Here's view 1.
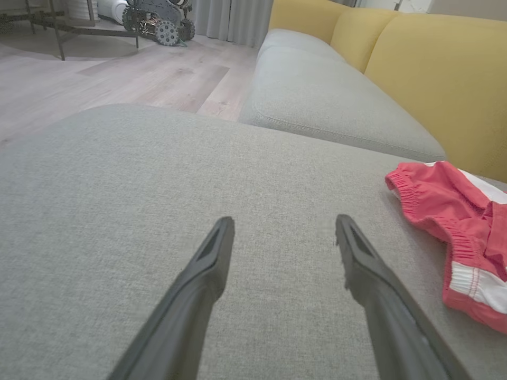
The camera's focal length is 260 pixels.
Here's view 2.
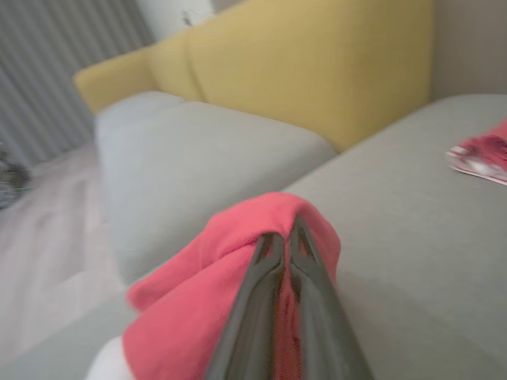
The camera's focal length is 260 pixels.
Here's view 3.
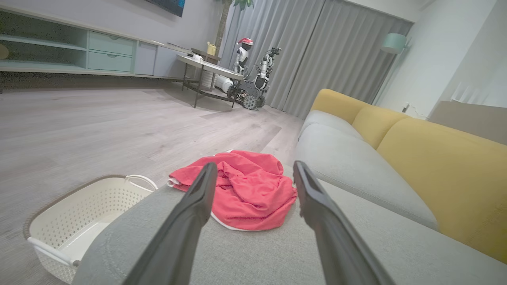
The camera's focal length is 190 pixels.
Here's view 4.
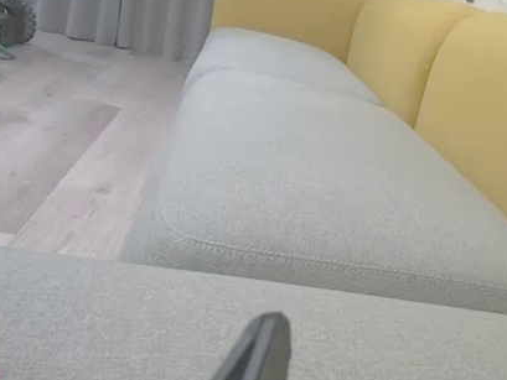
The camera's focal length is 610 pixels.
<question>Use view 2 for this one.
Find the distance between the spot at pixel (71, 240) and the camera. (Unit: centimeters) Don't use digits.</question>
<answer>one hundred thirty-four centimetres</answer>
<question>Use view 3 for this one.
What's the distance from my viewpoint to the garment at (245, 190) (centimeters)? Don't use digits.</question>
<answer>thirty-five centimetres</answer>
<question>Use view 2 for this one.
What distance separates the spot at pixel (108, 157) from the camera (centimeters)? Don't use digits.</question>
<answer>one hundred four centimetres</answer>
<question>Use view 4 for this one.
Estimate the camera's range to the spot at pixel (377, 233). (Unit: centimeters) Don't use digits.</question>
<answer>seventy-two centimetres</answer>
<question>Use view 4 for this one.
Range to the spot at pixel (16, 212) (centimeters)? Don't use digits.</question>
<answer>one hundred forty-five centimetres</answer>
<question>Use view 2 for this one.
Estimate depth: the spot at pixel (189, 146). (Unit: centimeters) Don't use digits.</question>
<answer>seventy-eight centimetres</answer>
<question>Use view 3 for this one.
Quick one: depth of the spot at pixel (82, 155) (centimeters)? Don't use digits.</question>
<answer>eighty-seven centimetres</answer>
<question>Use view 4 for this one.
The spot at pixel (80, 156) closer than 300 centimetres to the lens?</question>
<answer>yes</answer>
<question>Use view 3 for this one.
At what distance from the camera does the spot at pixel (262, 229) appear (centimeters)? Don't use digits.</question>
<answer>thirty-one centimetres</answer>
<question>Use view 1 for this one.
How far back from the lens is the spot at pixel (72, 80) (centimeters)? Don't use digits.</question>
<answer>one hundred forty-three centimetres</answer>
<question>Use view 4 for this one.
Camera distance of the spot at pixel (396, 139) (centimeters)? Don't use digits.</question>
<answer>one hundred twenty-six centimetres</answer>
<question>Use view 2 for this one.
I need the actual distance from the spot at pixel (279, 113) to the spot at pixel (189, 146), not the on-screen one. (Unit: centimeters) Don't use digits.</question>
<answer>thirty-two centimetres</answer>
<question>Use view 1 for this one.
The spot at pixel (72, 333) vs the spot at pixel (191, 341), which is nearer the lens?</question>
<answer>the spot at pixel (191, 341)</answer>
